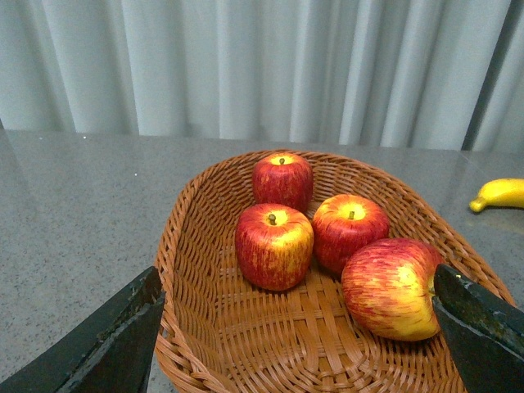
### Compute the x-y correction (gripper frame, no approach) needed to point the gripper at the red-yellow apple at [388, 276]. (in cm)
7.5 cm to the right and 8.1 cm down

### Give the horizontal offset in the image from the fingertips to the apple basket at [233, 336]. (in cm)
3.0 cm to the left

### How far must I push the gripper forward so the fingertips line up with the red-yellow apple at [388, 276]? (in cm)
8.5 cm

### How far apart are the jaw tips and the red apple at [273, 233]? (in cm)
16.1 cm

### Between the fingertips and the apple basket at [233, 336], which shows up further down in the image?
the apple basket at [233, 336]

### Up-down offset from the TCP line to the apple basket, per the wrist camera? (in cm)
14.2 cm down

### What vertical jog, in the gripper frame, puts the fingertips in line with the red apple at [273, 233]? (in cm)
8.4 cm down

